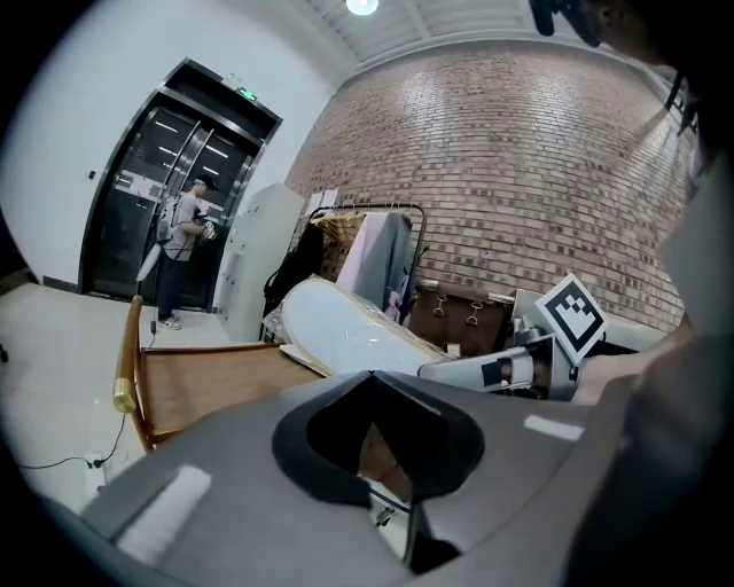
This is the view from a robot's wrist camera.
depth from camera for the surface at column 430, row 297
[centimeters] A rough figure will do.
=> It's about 55 cm away.
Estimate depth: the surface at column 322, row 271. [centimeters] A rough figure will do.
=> It's about 156 cm away.
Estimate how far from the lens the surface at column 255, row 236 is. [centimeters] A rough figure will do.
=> 160 cm or so.
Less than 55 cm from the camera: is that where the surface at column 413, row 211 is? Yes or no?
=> no
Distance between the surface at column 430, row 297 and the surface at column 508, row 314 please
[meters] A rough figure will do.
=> Roughly 0.24 m.
